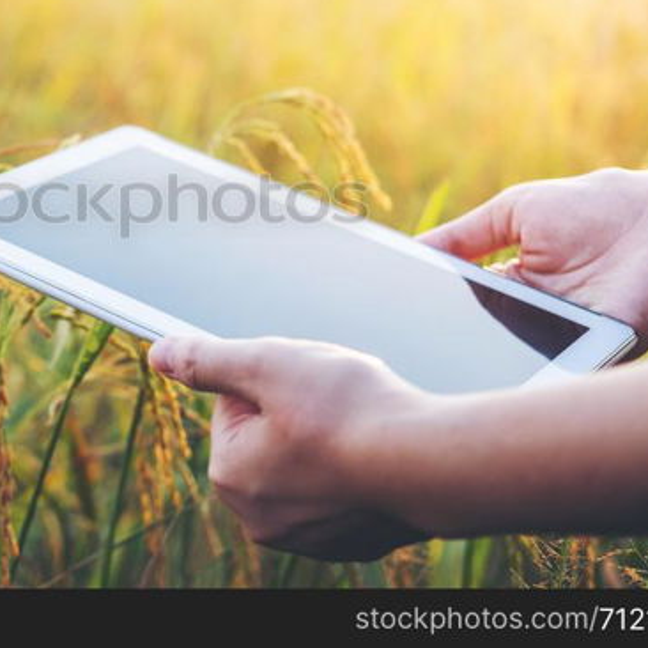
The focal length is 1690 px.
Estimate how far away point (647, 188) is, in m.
0.69
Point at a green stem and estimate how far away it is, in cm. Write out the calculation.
Location: (57, 429)
Edges: (9, 576), (100, 323)
Apparent span = √((100 - 9)² + (576 - 323)²) = 269 px
Real span ≈ 9.8 cm
Distance from the camera = focal length · real span / apparent span = 1690 · 9.8 / 269 = 61.6 cm
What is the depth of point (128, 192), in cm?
69.7
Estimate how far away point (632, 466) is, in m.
0.47
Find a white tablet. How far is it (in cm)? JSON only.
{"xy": [255, 264], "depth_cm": 65.5}
